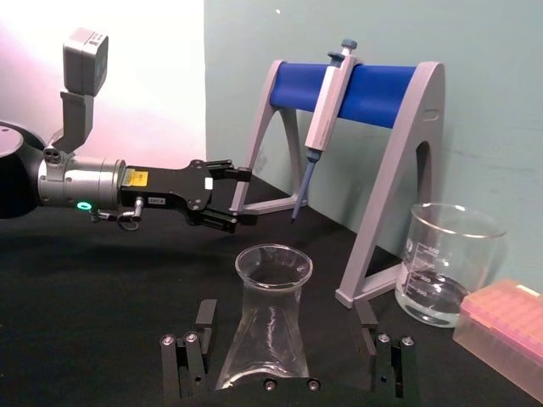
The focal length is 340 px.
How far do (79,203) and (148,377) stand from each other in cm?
18.5

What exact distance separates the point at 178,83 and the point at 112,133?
0.809 ft

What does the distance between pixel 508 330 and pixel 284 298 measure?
25.2 centimetres

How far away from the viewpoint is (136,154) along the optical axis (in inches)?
40.80

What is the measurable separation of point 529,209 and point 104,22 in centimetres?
100.4

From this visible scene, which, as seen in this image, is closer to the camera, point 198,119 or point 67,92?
point 67,92

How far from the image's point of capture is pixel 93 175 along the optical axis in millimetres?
337

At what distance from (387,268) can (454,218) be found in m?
0.12

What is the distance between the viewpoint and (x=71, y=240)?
19.34 inches

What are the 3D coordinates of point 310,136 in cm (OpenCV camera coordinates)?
(5.2, -8.6, 42.4)

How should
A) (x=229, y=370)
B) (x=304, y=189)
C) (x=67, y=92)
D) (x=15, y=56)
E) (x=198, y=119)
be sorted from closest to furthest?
(x=229, y=370) < (x=67, y=92) < (x=304, y=189) < (x=15, y=56) < (x=198, y=119)

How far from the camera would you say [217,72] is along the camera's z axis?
943 mm

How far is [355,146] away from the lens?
558 mm

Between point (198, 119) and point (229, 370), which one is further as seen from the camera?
point (198, 119)

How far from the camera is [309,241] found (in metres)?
0.54

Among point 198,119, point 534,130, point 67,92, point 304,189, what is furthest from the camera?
point 198,119

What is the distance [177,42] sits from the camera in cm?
95.5

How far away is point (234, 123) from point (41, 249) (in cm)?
57.3

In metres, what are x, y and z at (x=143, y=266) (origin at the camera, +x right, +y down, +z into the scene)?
(-0.165, 0.083, 0.438)

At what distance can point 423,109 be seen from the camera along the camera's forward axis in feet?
1.11

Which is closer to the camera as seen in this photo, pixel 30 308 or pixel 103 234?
pixel 30 308

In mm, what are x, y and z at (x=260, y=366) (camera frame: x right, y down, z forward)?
(-5, 95, 192)

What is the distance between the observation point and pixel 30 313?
34.5cm
